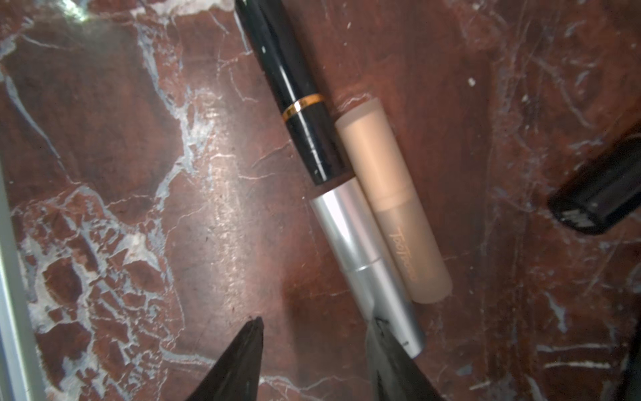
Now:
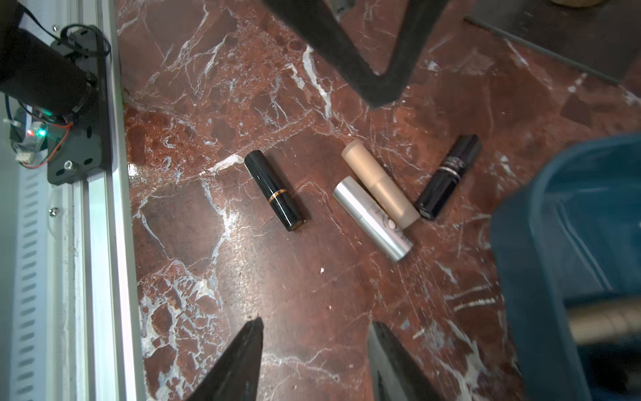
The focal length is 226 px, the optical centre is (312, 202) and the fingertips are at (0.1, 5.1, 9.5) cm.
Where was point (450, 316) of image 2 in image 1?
[534, 373]
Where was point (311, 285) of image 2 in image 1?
[331, 285]
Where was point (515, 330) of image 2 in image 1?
out of view
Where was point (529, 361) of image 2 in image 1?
out of view
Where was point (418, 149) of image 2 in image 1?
[601, 82]
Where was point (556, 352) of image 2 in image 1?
out of view
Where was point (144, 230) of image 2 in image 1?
[13, 112]
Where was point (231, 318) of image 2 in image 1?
[187, 306]
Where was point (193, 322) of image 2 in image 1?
[119, 298]
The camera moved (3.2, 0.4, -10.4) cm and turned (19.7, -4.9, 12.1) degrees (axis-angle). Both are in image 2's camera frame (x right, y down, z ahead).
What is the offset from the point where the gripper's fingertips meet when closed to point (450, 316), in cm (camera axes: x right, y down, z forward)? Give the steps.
In image 1: (534, 373)
Lens distortion: small
Without the rotation = (534, 373) rotated by (-19.7, 4.9, -12.1) degrees = (748, 490)
Disparity in x = 748 - 450 = 298 px
Pixels from centre = 748 - 312 = 436 px
Depth = (focal length * move right - pixels from centre * move ahead) / disparity = (226 * 3.2 - 436 * (-10.4)) / 298 = (723.2 - (-4534.4)) / 298 = 5257.6 / 298 = 17.6 cm
Right of the camera ≈ 10.7 cm
Down from the camera ≈ 8.4 cm
Offset = (right, down, depth) - fingertips = (10.7, 8.4, 17.6) - (0.1, 5.1, 9.5) = (10.6, 3.3, 8.1) cm
Between the fingers? no
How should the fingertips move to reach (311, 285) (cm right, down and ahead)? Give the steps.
In image 1: (331, 285)
Lens distortion: small
Without the rotation = (331, 285) rotated by (-19.7, 4.9, -12.1) degrees = (388, 382)
Disparity in y = 382 - 285 = 97 px
Pixels from centre = 382 - 202 = 180 px
Depth = (focal length * move down - pixels from centre * move ahead) / disparity = (226 * 0.4 - 180 * (-10.4)) / 97 = (90.4 - (-1872)) / 97 = 1962.4 / 97 = 20.2 cm
Right of the camera ≈ -0.1 cm
Down from the camera ≈ 7.0 cm
Offset = (right, down, depth) - fingertips = (-0.1, 7.0, 20.2) - (0.1, 5.1, 9.5) = (-0.2, 1.9, 10.7) cm
Between the fingers? no
